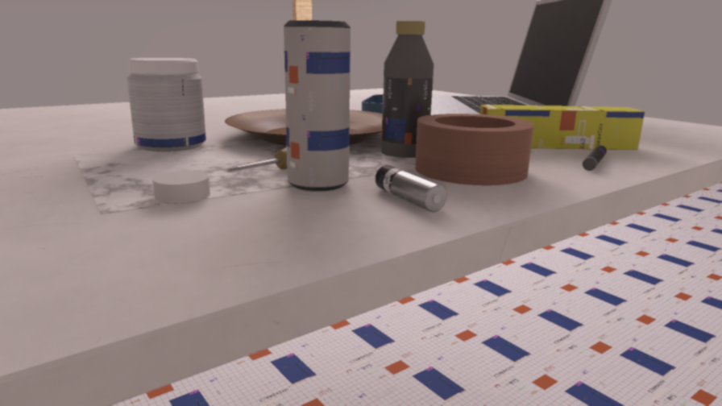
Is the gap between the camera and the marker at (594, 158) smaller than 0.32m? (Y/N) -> N
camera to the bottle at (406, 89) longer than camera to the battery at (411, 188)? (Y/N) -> Y
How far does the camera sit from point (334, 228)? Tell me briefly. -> Looking through the camera, point (334, 228) is about 0.351m away.
